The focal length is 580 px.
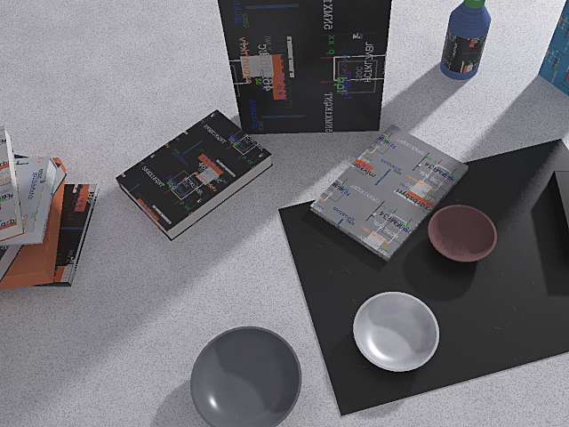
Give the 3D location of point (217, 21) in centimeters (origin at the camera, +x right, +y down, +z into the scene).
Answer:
(-12.0, -34.3, 104.6)

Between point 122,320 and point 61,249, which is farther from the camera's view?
point 61,249

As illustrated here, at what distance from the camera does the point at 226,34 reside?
73.4cm

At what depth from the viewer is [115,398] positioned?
0.676 m

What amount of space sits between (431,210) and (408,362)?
21.7 cm

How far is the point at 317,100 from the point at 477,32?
25.6 centimetres

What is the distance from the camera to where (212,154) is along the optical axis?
2.753 ft

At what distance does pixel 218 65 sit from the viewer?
3.219 feet

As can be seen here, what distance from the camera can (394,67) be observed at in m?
0.950

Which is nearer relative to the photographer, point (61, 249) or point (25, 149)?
point (61, 249)

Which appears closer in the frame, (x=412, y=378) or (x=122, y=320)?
(x=412, y=378)

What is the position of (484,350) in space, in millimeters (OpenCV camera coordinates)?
(231, 158, 676)

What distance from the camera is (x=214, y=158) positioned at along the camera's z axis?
83.4 centimetres

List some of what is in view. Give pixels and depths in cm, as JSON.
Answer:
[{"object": "book", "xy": [389, 191], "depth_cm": 79.8}, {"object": "bowl", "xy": [396, 331], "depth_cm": 69.2}]

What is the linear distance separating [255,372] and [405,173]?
341mm

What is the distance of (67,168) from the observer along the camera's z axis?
2.875 feet

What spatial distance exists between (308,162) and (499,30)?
42.2 cm

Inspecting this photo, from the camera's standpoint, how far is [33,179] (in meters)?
0.748
